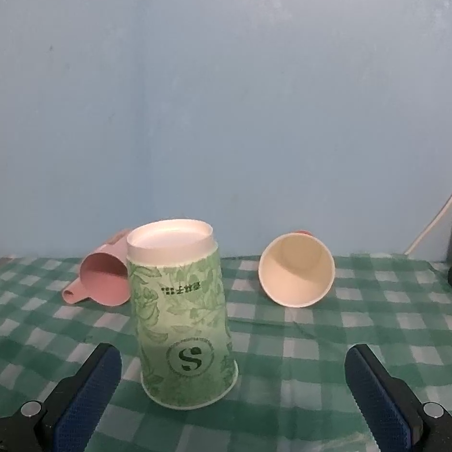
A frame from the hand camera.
Query: Seen by the camera, which item is not farther left, the green paper cup at 174,271 or the cream paper cup at 295,264?
Result: the cream paper cup
Query: Suppose the cream paper cup at 295,264 and the green paper cup at 174,271 trade spots. Would the cream paper cup at 295,264 then be the one farther left in the image?
Result: yes
